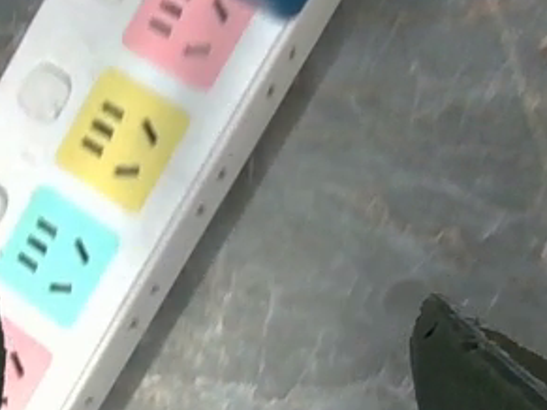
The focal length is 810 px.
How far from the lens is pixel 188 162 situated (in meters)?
0.24

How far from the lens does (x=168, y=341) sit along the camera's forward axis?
26.8 cm

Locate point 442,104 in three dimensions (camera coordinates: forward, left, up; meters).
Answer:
(0.252, -0.051, 0.030)

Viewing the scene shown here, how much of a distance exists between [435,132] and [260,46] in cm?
6.0

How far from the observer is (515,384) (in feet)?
0.34

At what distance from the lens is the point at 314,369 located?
0.838 ft

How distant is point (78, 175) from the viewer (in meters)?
0.25

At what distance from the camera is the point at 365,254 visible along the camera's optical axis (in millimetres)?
254

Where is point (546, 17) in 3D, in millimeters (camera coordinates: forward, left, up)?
(246, -80, 55)

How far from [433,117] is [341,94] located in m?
0.03

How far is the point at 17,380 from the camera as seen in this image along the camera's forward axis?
0.25 meters

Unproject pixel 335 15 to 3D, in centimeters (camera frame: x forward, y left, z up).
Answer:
(26.2, -1.9, 6.0)

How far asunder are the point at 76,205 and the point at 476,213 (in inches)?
4.76

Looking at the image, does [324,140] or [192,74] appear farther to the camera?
[324,140]

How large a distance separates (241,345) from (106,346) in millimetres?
45

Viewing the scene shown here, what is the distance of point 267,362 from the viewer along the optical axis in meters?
0.26

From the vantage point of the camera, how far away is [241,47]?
237 mm

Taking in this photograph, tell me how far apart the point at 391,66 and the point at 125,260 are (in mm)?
102

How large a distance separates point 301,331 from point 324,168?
0.171 ft
